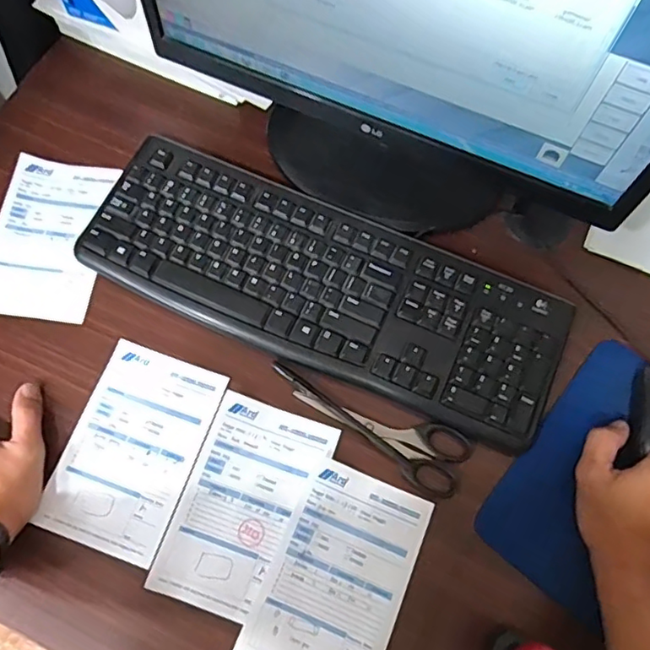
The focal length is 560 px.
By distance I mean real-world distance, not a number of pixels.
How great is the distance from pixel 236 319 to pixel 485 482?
0.827 feet

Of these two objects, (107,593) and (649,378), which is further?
(649,378)

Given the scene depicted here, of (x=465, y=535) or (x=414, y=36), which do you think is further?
(x=465, y=535)

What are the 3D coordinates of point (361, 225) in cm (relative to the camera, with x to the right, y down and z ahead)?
(3.5, -9.3, 52.9)

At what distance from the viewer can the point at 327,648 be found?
0.425 metres

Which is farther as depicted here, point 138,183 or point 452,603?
point 138,183

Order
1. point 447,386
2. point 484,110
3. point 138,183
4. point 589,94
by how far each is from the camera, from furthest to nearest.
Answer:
point 138,183, point 447,386, point 484,110, point 589,94

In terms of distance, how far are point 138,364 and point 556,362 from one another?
36.4 cm

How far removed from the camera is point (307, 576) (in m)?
0.440

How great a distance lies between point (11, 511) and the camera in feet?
1.428

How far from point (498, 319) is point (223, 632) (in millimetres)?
337

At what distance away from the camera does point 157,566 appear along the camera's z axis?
43.7 centimetres

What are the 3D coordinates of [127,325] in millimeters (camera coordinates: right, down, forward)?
(-179, 0, 507)

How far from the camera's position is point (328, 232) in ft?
1.723

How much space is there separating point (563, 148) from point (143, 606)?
0.466m

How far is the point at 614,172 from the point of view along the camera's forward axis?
0.416 metres

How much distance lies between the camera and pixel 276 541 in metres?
0.449

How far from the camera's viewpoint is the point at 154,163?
54.8 centimetres

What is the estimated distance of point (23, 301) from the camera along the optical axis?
51.3cm

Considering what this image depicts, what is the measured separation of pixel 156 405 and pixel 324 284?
181 mm

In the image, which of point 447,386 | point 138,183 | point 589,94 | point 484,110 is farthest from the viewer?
point 138,183

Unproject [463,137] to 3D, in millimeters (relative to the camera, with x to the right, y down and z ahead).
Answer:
(112, -151, 453)

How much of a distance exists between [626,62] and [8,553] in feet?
1.820
